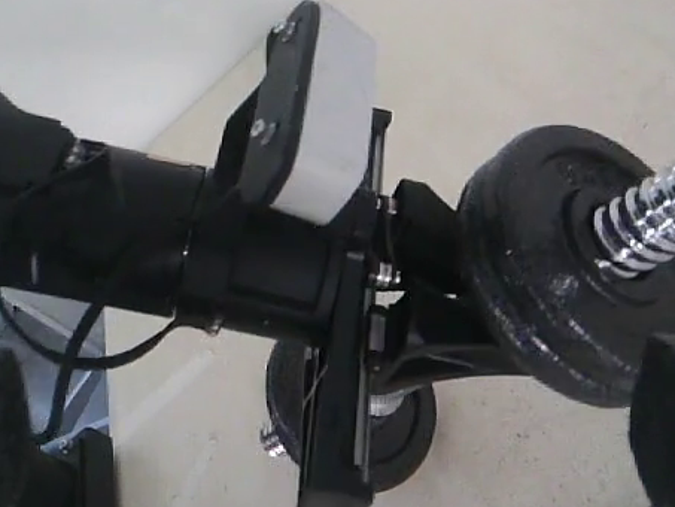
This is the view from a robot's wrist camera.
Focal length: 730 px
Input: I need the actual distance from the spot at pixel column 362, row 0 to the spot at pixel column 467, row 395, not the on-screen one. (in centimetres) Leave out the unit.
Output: 49.3
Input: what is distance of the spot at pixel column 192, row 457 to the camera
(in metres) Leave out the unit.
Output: 0.504
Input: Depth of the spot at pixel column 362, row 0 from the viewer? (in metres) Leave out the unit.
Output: 0.755
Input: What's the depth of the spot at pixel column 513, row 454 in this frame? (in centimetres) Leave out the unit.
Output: 36.9
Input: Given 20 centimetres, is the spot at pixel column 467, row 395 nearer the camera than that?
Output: No.
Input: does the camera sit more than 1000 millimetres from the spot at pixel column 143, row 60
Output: No.
